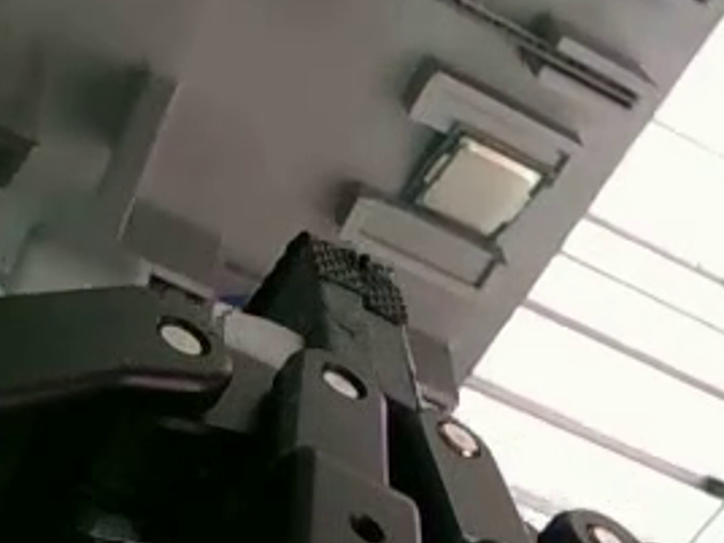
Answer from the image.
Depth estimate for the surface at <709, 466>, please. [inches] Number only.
17.5

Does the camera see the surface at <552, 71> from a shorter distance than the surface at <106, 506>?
nope

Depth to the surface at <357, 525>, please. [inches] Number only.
3.8

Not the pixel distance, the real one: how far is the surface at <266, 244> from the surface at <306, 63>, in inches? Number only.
2.6

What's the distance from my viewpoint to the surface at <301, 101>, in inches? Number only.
14.0

